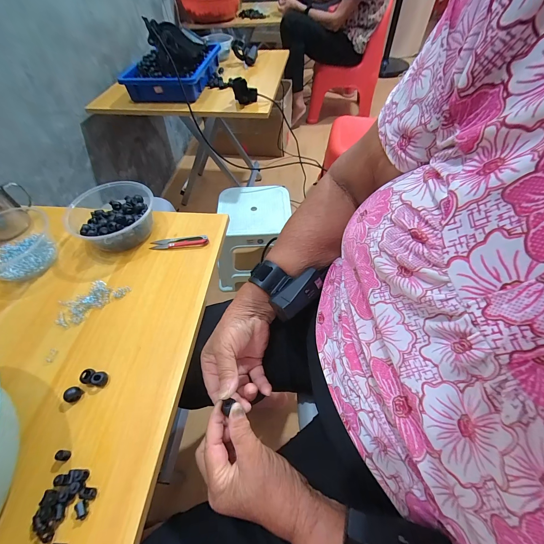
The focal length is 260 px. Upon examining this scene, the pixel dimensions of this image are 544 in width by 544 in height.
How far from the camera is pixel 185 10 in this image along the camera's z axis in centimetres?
133.9

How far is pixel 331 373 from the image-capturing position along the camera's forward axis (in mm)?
251

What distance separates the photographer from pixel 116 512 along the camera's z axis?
24.1 centimetres

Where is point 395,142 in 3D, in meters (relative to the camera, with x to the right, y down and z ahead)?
(0.102, -0.107, 0.224)

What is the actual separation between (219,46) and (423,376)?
1274mm

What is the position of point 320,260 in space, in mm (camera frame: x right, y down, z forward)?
(61, -14, 334)

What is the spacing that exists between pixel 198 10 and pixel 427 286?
1.865 metres

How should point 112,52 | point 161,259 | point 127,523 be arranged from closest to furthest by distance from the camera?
point 127,523, point 161,259, point 112,52

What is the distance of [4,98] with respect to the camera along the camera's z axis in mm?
617

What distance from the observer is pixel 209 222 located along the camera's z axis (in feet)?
1.616

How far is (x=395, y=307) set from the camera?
0.183 meters

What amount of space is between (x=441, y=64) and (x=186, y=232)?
407mm

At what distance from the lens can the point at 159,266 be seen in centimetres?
42.8

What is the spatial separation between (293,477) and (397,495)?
0.305 ft

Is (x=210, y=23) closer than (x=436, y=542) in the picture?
No

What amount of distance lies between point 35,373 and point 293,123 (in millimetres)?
1890

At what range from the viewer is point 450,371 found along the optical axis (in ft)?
0.495

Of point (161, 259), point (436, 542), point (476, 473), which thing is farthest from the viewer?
point (161, 259)

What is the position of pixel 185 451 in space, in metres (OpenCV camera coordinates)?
(-0.238, 0.493, 0.685)

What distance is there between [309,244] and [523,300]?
0.218 m

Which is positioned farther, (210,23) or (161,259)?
(210,23)

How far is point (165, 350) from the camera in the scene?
349 millimetres

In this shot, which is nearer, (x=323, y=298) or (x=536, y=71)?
(x=536, y=71)
